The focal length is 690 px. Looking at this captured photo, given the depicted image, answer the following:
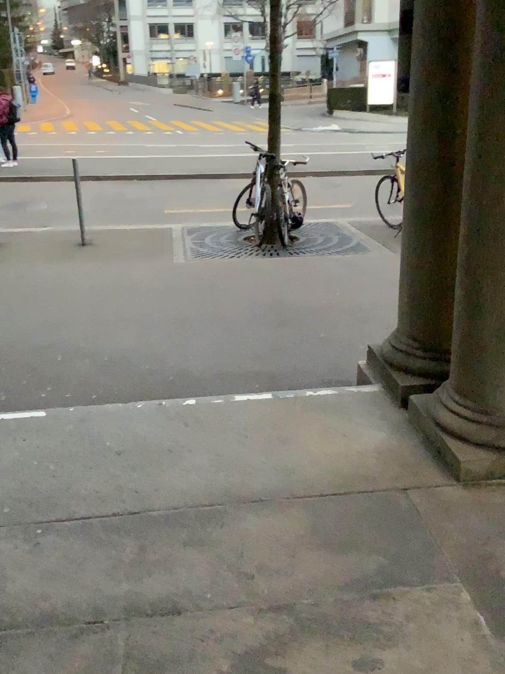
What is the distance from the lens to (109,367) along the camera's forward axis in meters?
4.24

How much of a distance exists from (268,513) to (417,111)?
1811 millimetres

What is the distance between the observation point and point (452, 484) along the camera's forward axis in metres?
2.59

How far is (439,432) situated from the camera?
2.71m

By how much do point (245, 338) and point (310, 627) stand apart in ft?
9.35

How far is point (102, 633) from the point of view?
192cm

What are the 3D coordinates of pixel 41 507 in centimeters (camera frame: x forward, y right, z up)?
(250, -76, -61)

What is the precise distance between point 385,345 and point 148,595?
1771mm

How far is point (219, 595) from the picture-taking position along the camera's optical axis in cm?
206

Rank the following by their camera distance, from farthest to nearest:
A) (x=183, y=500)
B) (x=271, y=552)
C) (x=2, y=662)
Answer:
(x=183, y=500), (x=271, y=552), (x=2, y=662)

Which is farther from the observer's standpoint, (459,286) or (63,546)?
(459,286)

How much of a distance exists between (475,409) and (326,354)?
5.90 feet

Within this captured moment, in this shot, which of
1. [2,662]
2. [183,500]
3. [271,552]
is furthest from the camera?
[183,500]

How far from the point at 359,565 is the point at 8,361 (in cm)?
290

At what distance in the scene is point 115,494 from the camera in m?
2.58

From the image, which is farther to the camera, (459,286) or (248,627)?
(459,286)

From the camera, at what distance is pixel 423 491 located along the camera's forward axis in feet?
8.39

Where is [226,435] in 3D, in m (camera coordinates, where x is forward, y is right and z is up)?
(3.01, -0.11, -0.43)

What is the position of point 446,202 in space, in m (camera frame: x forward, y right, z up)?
(3.08, 0.88, 0.61)

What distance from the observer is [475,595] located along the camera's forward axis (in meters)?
2.03

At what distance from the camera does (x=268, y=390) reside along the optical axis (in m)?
3.99

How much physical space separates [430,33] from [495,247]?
3.39 feet
